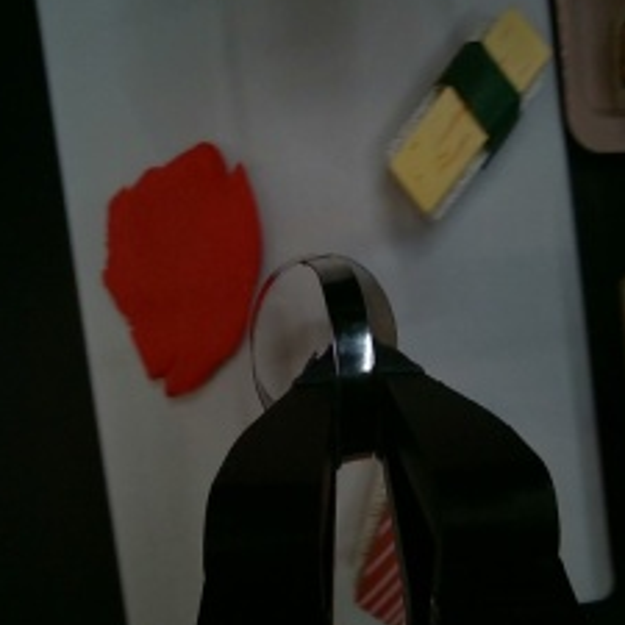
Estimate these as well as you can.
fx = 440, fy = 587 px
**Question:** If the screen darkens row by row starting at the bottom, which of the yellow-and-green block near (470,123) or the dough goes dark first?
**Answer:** The dough

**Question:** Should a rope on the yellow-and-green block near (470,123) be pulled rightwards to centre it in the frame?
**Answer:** No

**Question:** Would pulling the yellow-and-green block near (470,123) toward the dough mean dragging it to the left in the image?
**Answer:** Yes

